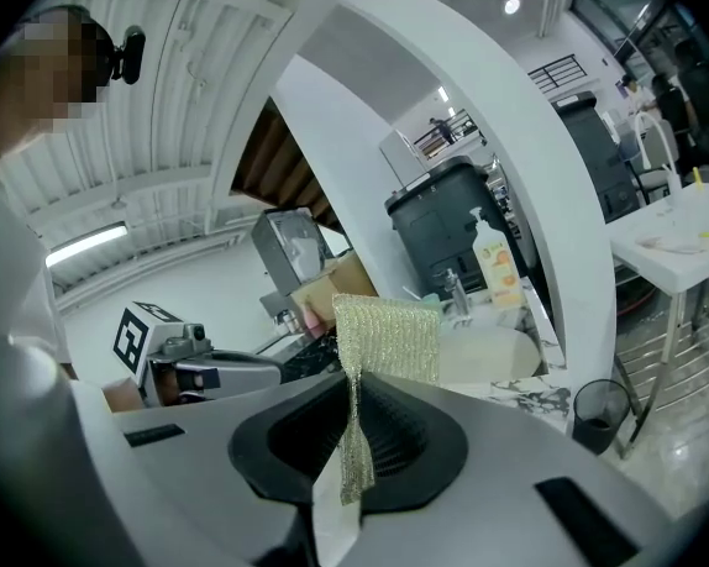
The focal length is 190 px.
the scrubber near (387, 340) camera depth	11 cm
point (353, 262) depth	115 cm
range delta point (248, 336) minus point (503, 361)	246 cm
